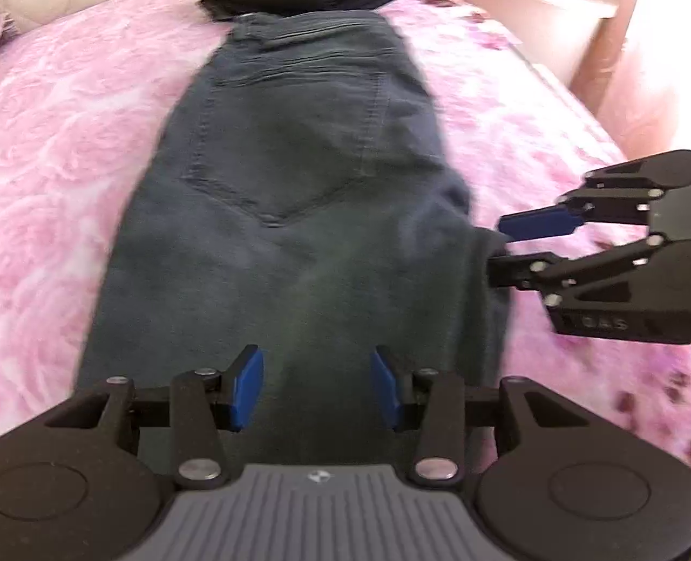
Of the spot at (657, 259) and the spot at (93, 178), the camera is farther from the spot at (93, 178).
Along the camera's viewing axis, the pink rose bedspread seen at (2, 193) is 28.4 centimetres out.
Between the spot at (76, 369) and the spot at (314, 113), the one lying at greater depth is the spot at (314, 113).
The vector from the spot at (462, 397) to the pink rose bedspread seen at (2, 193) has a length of 42.9 centimetres.
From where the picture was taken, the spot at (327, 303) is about 20.8 centimetres away.
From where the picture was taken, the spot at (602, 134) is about 33.1 centimetres away.
